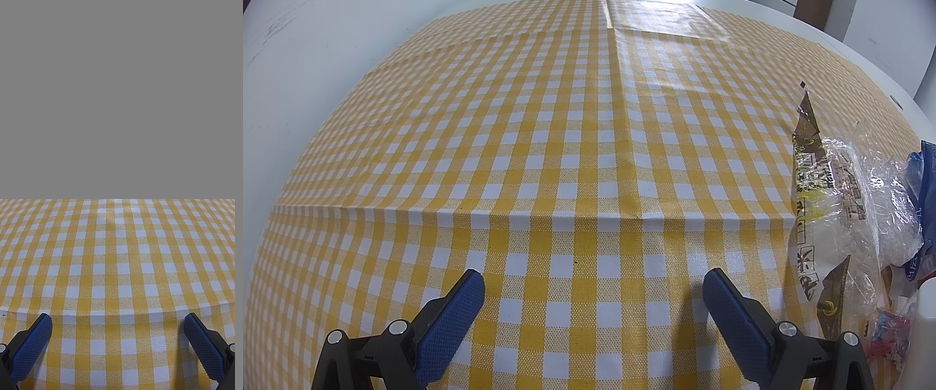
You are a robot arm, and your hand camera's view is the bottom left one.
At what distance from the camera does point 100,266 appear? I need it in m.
Estimated at 0.147 m.

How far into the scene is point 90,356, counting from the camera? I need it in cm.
11.0 cm, roughly.

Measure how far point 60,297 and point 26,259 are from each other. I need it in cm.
About 6.6 cm.

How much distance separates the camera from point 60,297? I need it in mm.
The camera is 132 mm from point 60,297.

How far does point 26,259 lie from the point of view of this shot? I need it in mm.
It's roughly 151 mm from the lens.

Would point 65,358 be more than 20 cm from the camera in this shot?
Nope.

